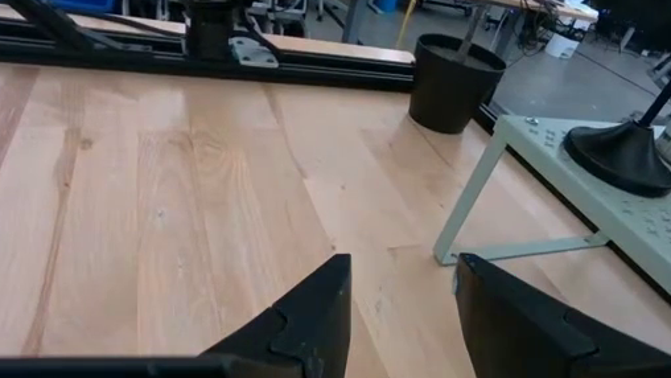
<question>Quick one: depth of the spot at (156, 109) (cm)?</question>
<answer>Looks like 44.7 centimeters.</answer>
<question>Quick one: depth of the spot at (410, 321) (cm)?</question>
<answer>Looks like 29.9 centimeters.</answer>
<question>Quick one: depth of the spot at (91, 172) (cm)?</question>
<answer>Looks like 35.2 centimeters.</answer>
